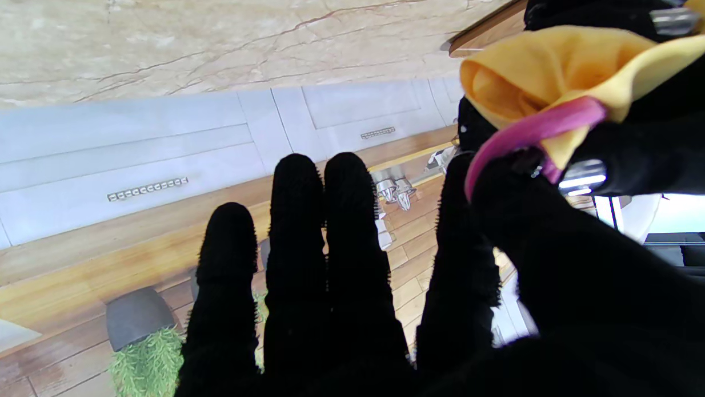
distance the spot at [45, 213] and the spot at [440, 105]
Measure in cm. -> My estimate is 63.7cm.
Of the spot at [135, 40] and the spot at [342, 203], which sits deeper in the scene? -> The spot at [135, 40], by depth.
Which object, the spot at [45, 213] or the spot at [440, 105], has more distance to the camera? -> The spot at [440, 105] is the more distant one.
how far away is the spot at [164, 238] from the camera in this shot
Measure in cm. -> 35.3cm or so.
